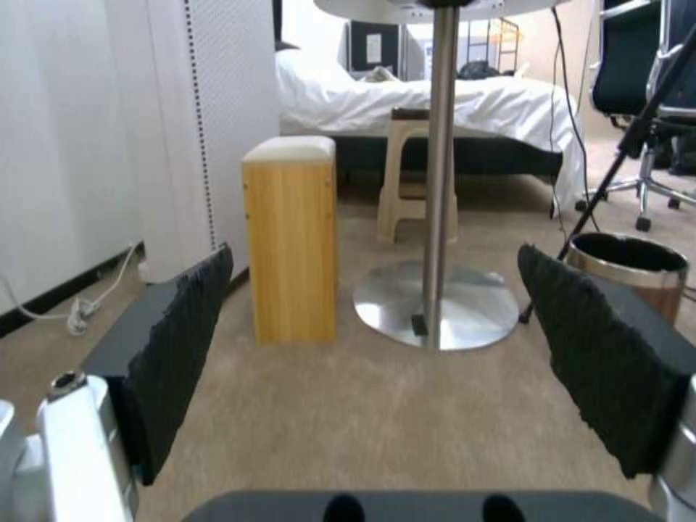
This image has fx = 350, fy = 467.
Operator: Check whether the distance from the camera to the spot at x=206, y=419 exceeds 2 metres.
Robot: no
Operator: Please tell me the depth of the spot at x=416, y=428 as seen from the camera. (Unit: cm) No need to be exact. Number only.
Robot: 75
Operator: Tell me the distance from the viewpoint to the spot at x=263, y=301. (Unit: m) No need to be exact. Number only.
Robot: 0.99
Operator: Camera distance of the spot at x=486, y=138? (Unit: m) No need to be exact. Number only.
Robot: 1.94
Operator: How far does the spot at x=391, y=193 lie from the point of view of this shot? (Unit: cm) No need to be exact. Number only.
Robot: 163
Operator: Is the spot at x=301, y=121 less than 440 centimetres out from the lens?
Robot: yes
